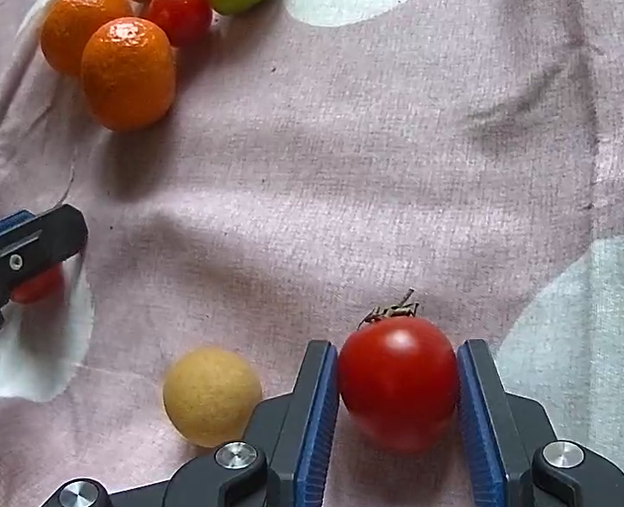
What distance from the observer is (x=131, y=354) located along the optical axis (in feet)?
0.556

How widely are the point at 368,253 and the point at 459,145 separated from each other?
42 millimetres

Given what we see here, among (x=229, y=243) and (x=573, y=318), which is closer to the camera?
(x=573, y=318)

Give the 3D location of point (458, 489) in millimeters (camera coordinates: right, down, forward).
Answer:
(33, 57, 115)

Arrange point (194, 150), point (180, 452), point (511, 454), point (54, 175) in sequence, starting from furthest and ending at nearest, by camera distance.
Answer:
point (54, 175) → point (194, 150) → point (180, 452) → point (511, 454)

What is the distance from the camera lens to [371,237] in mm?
148

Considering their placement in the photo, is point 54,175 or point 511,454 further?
point 54,175

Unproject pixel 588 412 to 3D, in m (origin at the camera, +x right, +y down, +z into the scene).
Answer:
(0.059, 0.036, 0.102)

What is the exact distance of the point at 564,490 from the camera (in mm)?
70

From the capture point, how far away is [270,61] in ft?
0.634

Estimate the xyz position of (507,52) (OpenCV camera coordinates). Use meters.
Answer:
(0.060, -0.063, 0.149)

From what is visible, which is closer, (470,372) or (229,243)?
(470,372)

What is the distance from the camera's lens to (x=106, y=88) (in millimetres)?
177

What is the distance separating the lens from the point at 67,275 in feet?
0.633

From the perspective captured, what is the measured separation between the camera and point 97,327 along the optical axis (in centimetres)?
17.9

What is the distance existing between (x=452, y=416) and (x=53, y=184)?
19.3 centimetres

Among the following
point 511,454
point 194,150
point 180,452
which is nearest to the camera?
point 511,454

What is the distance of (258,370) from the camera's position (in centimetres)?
14.9

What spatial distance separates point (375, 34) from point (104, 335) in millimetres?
143

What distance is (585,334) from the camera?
0.358ft

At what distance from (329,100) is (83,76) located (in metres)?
0.095

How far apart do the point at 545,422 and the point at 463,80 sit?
11.1 cm

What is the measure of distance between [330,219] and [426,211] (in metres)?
0.029
